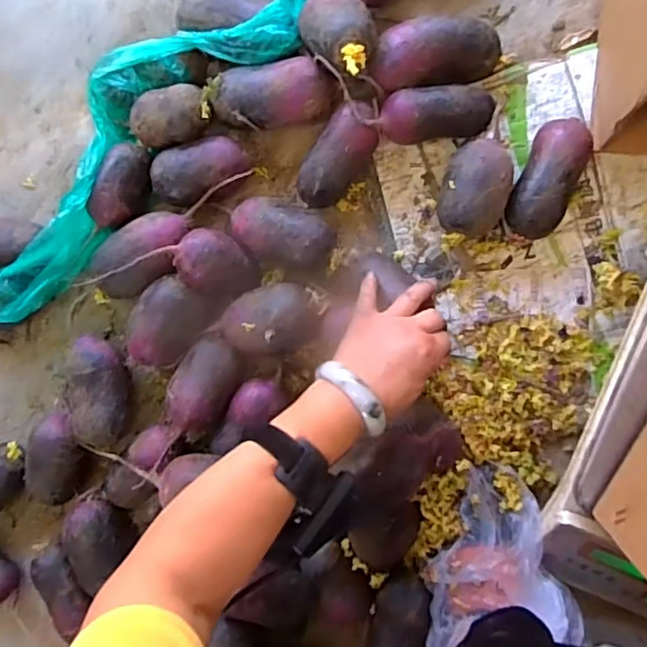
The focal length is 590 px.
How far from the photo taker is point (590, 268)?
1.905 ft

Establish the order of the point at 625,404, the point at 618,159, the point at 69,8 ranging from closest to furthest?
the point at 625,404, the point at 618,159, the point at 69,8

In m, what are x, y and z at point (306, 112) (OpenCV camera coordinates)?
(-0.017, -0.207, 0.566)

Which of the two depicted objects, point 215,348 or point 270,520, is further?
point 215,348

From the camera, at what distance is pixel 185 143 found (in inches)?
22.85

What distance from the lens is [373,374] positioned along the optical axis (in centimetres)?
46.6

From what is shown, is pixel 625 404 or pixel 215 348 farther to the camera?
pixel 215 348

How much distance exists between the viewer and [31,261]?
0.589 m

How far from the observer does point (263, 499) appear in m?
0.407

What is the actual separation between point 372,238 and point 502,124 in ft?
0.562

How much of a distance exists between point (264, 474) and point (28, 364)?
0.395 meters

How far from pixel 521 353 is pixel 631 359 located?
10.8cm

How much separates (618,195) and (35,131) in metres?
0.633

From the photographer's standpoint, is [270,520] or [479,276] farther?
[479,276]

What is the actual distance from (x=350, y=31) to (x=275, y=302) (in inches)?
10.04

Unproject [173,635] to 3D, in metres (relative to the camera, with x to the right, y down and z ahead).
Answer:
(-0.076, 0.157, 0.303)

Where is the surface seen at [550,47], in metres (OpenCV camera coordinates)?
(0.225, -0.274, 0.577)

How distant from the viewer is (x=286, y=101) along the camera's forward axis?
0.559 metres

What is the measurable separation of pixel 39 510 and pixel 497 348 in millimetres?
546

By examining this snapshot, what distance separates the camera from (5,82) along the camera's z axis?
65.6 cm

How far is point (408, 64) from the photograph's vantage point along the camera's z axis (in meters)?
0.539

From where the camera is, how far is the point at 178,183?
57.8 centimetres

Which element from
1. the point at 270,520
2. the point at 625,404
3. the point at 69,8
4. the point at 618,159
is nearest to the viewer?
the point at 270,520
